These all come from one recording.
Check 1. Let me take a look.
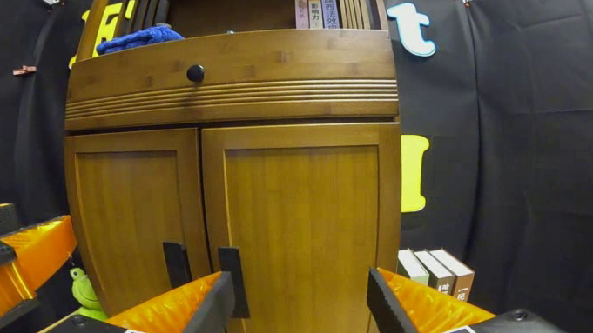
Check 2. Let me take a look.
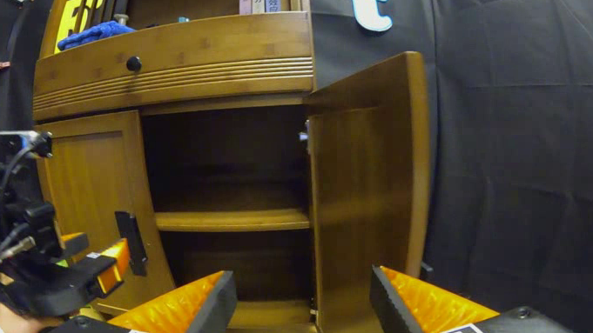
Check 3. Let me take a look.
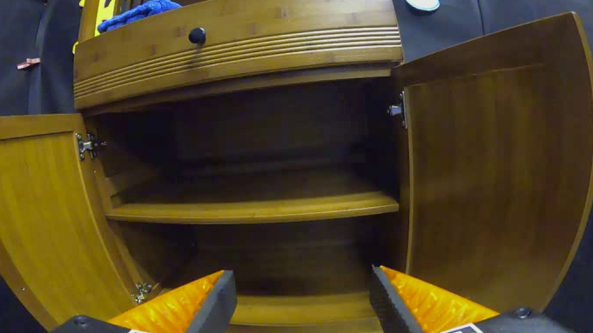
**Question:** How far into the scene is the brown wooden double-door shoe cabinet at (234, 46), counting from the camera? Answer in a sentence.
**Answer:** From the viewpoint of this photo, the brown wooden double-door shoe cabinet at (234, 46) is 352mm away.

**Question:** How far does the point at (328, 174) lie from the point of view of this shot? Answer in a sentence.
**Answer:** The depth of the point at (328, 174) is 644mm.

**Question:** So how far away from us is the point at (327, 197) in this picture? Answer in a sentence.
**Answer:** The point at (327, 197) lies at roughly 476mm from the camera.

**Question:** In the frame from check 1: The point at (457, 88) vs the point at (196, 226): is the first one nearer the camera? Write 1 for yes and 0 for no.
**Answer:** 0

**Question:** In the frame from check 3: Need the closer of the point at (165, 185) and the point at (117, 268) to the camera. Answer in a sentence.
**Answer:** The nearer to the camera, of the point at (165, 185) and the point at (117, 268), is the point at (117, 268).

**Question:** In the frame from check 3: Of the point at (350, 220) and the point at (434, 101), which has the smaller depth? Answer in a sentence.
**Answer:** Between the point at (350, 220) and the point at (434, 101), the one more in the foreground is the point at (434, 101).

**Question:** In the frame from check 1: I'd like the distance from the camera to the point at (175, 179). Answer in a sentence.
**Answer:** Measured from the camera, the point at (175, 179) is 373mm away.

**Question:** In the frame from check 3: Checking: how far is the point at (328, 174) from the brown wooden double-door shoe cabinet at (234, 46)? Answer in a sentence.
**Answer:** The straight-line distance between the point at (328, 174) and the brown wooden double-door shoe cabinet at (234, 46) is 396mm.

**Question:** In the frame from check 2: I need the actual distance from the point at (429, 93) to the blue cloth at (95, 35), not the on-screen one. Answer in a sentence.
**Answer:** The estimated distance from the blue cloth at (95, 35) to the point at (429, 93) is 1193mm.

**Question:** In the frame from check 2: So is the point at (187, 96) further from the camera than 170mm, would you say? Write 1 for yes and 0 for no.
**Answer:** 1

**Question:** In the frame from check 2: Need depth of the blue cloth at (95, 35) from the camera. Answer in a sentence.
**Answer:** In camera coordinates, the blue cloth at (95, 35) has a depth of 390mm.

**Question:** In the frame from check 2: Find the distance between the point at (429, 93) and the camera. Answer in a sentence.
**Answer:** The range from the camera to the point at (429, 93) is 1061mm.

